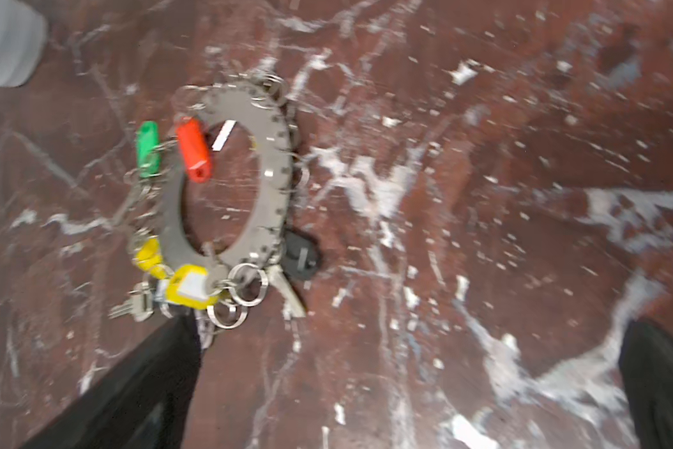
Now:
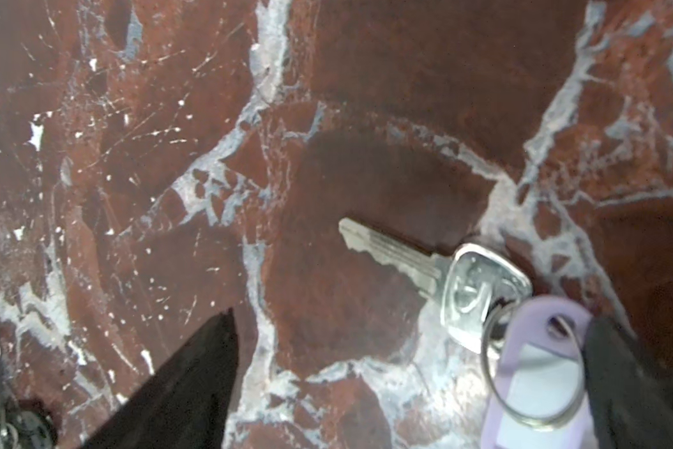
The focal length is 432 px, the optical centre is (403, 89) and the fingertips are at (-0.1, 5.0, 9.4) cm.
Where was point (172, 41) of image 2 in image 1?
[663, 100]
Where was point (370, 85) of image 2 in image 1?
out of view
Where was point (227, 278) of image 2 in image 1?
[599, 285]
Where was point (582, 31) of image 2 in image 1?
out of view
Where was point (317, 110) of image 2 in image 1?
out of view
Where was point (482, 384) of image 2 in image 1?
out of view
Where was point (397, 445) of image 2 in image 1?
out of view
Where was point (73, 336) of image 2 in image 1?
[390, 221]
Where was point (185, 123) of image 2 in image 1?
[635, 159]
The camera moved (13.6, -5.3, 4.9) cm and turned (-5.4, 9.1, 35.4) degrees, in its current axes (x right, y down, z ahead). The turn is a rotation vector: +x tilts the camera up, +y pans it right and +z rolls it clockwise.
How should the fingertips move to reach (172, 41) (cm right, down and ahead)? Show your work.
Match in image 1: (663, 100)
Lens distortion: small
Without the rotation = (663, 100) rotated by (5.4, -9.1, -35.4) degrees = (534, -62)
Disparity in x = 534 − 172 = 362 px
Pixels from centre = 534 − 403 = 131 px
Depth = (focal length × move right − pixels from centre × move ahead) / disparity = (432 × 13.6 − 131 × 4.9) / 362 = (5875.2 − 641.9) / 362 = 5233.3 / 362 = 14.5 cm
Right of the camera = (x − centre x) × depth / focal length = (172 − 403) × 14.5 / 432 = -7.8 cm
Down from the camera = (y − centre y) × depth / focal length = (41 − 89) × 14.5 / 432 = -1.6 cm
From the fingertips = (right, down, depth) − fingertips = (-7.8, -1.6, 14.5) − (-0.1, 5.0, 9.4) = (-7.7, -6.6, 5.1) cm
Would the fingertips close on that exact spot? no
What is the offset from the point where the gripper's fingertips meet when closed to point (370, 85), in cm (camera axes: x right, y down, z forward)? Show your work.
Match in image 1: out of view, so can't triangulate
Depth ≈ 11.6 cm
Right of the camera = (x − centre x) × depth / focal length = (370 − 403) × 11.6 / 432 = -0.9 cm
Down from the camera = (y − centre y) × depth / focal length = (85 − 89) × 11.6 / 432 = -0.1 cm
From the fingertips = (right, down, depth) − fingertips = (-0.9, -0.1, 11.6) − (-0.1, 5.0, 9.4) = (-0.8, -5.1, 2.2) cm
Would the fingertips close on that exact spot? no
